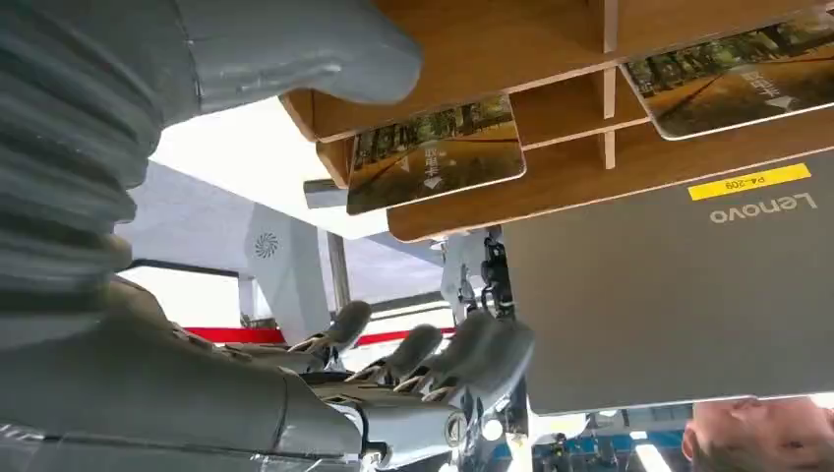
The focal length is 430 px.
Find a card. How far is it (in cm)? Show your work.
Pixel: (444, 152)
Edge pixels: (350, 175), (517, 134)
Size in pixels = √((517 − 350)² + (175 − 134)²) = 172 px
Physical size ≈ 5.4 cm
Distance = focal length × physical size / size in pixels = 430 × 5.4 / 172 = 13.5 cm
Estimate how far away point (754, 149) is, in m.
0.157
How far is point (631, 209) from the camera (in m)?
0.328
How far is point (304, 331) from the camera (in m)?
1.387
